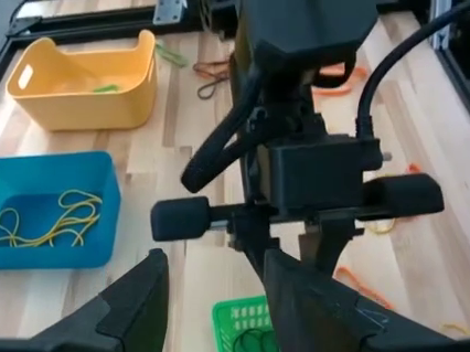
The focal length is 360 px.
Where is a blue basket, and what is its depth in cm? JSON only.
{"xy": [21, 183], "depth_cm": 46.5}
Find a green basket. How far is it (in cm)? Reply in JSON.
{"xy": [239, 315], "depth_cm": 32.2}
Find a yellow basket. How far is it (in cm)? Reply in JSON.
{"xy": [95, 76], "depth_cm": 59.4}
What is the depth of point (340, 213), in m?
0.224
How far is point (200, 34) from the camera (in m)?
0.639
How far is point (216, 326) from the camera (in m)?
0.298
